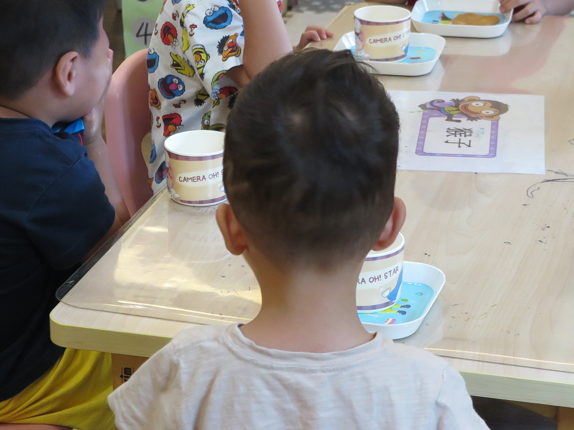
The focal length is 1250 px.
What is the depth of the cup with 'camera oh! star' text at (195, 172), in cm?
139.2
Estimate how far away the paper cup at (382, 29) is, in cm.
183.6
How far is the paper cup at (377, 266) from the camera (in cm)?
114.6
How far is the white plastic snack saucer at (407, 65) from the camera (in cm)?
186.9
